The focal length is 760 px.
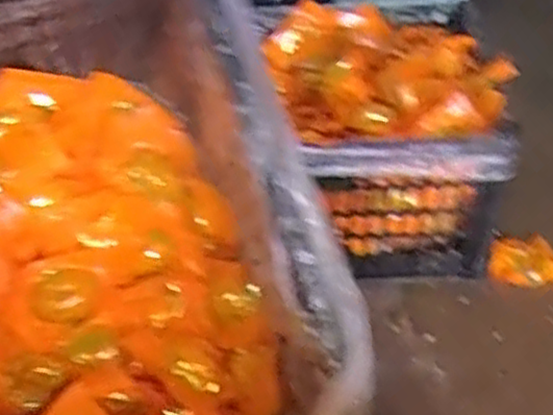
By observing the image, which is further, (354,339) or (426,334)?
(426,334)

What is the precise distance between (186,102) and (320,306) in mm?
248

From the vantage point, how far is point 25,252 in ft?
2.066

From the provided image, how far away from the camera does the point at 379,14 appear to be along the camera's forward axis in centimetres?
107.8

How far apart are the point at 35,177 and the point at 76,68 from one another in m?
0.140

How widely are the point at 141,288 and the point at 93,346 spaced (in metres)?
0.065

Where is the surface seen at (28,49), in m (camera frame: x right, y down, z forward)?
(-0.230, -0.146, 0.695)

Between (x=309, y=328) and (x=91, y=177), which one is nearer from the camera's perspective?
(x=309, y=328)

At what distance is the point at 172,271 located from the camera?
68.4cm

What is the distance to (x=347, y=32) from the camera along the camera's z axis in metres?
1.077

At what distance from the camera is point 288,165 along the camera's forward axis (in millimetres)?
526

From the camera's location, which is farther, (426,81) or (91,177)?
(426,81)

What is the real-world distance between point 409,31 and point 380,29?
0.041 metres

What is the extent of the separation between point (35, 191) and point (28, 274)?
0.073 m

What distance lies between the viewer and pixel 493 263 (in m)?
1.036

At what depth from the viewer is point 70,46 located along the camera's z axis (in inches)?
27.64

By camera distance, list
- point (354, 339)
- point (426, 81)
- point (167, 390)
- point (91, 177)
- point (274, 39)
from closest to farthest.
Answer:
point (354, 339)
point (167, 390)
point (91, 177)
point (426, 81)
point (274, 39)

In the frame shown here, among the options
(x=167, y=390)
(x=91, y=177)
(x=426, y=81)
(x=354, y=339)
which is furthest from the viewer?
(x=426, y=81)

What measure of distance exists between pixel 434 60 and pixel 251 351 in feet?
1.576

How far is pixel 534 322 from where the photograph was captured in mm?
973

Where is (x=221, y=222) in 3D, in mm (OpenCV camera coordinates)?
(-49, 13, 677)

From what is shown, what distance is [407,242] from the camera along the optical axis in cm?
101.0

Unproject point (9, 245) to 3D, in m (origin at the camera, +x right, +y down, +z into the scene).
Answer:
(-0.221, 0.031, 0.621)
